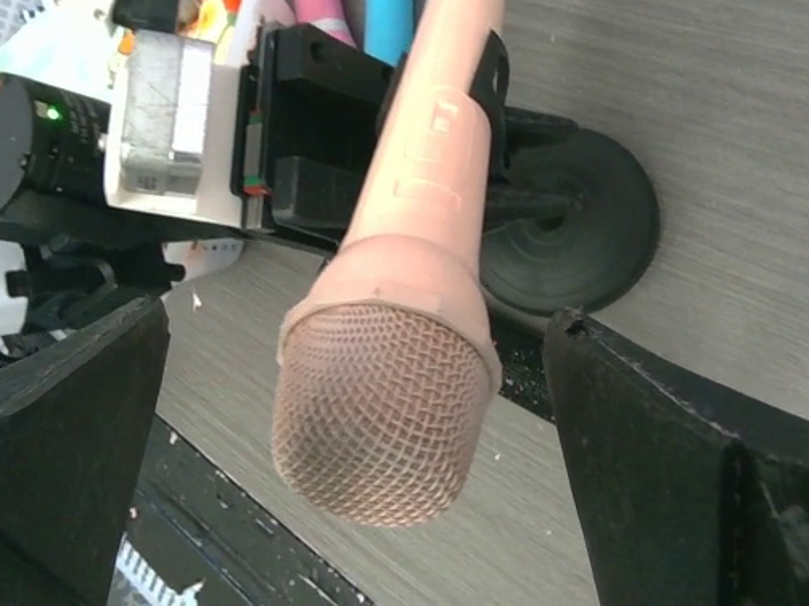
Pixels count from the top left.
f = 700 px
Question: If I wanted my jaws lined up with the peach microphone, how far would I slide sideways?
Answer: 0.8 cm to the right

